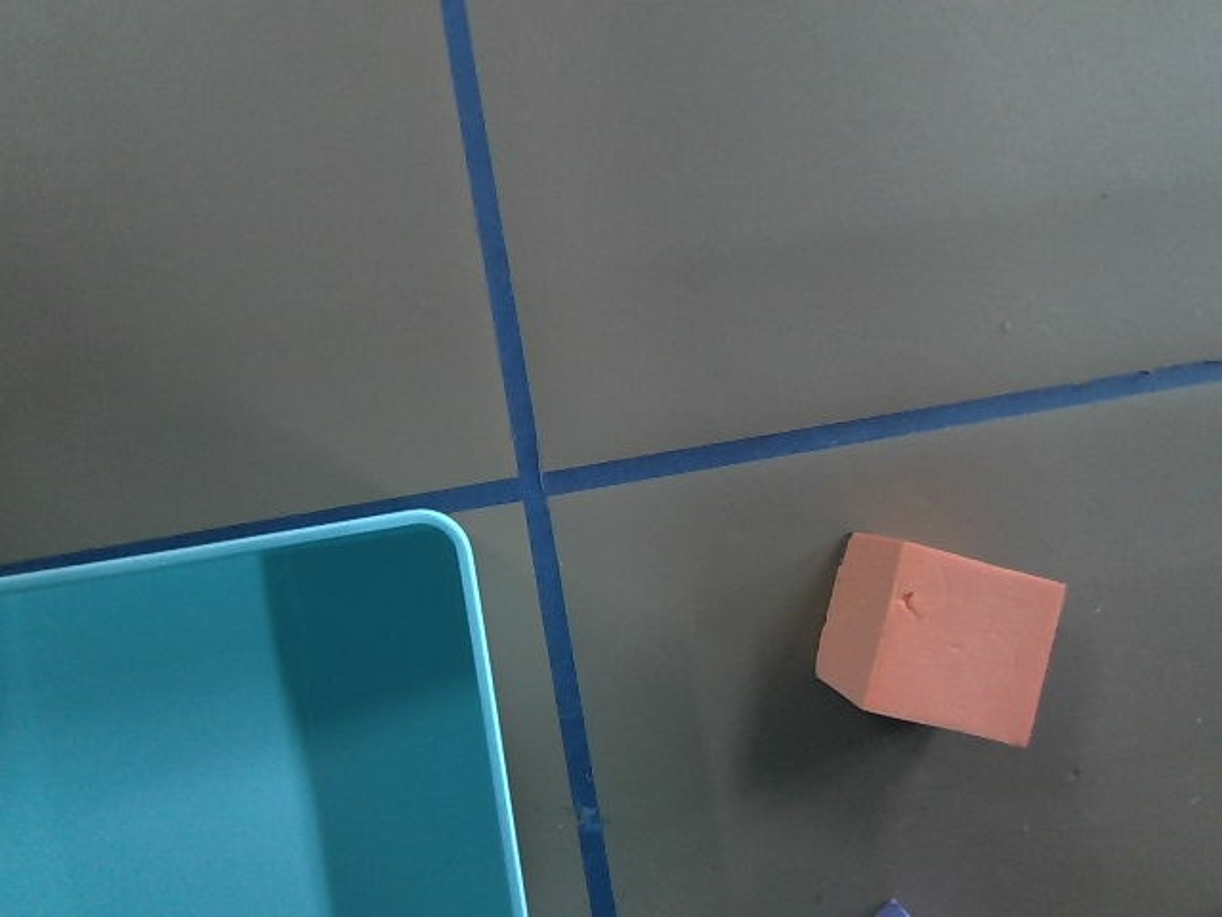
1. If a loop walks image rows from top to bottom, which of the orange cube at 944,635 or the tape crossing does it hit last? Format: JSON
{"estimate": "the orange cube"}
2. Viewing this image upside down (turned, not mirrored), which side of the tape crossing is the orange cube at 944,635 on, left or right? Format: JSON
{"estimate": "left"}
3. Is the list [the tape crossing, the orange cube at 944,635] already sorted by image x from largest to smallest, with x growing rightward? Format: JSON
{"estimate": "no"}
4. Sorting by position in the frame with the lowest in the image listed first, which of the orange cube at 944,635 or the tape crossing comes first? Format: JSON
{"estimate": "the orange cube"}
